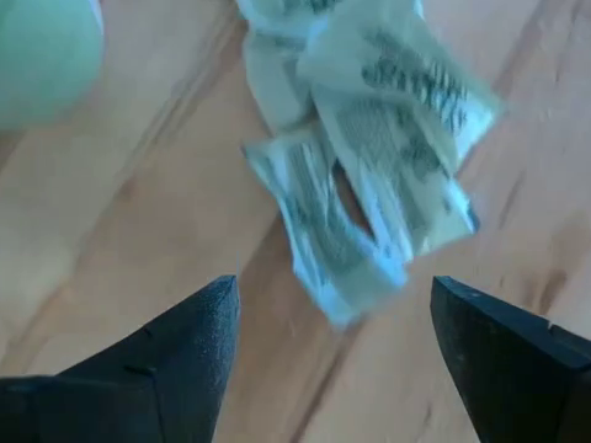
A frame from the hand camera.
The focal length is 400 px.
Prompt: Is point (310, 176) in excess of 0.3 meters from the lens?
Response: no

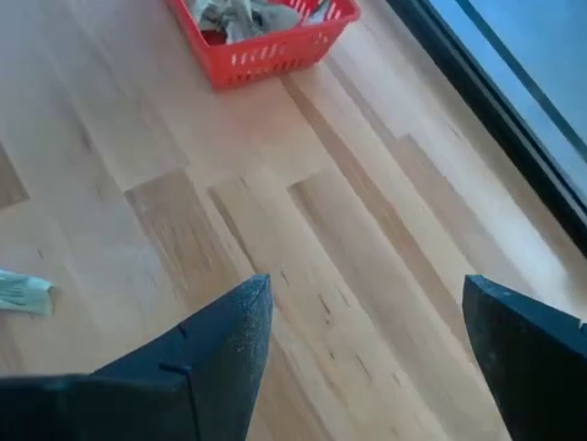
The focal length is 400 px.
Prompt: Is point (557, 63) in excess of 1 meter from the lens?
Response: yes

